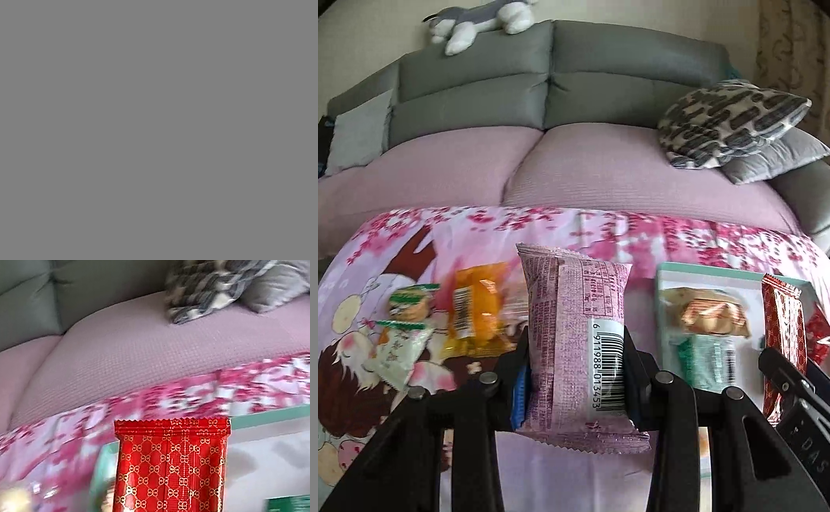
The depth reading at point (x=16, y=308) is 93.5cm.
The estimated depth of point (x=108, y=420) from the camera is 36.3cm.
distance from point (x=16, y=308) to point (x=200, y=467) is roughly 103.0cm
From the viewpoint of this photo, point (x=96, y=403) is 41.8cm away.
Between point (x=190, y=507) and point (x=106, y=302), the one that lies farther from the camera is point (x=106, y=302).
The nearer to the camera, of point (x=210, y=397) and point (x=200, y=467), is point (x=200, y=467).
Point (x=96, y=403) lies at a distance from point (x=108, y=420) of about 6.5cm.
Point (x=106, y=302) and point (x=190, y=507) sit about 89.5cm from each other.
